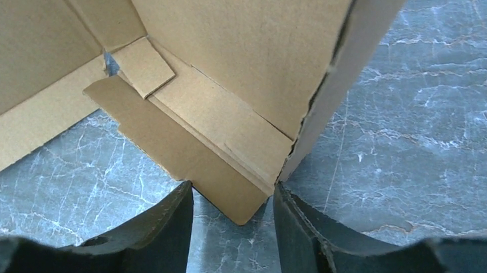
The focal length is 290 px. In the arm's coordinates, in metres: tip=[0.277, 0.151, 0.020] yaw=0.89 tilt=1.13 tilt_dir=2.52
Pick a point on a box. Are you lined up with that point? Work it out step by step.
Box: at (242, 64)
Going straight down, the gripper lands at: (235, 189)
Gap right in the image ~ 0.007 m
Gap up in the image ~ 0.053 m
Image right, in the arm's axes = (cos(yaw), sin(yaw)) = (cos(0.89), sin(0.89)) = (0.629, 0.777)
Image up, in the arm's axes = (-sin(yaw), cos(yaw)) = (-0.777, 0.629)
Move = gap right * image right + gap up * image up = 0.007 * (0.629, 0.777) + 0.053 * (-0.777, 0.629) = (-0.037, 0.039) m
Target = tip + move = (0.277, 0.151) + (-0.037, 0.039) = (0.240, 0.190) m
Length of the move = sqrt((-0.037)**2 + 0.039**2) = 0.054 m
Lined up (within 0.02 m)? 0.054 >= 0.02, so no
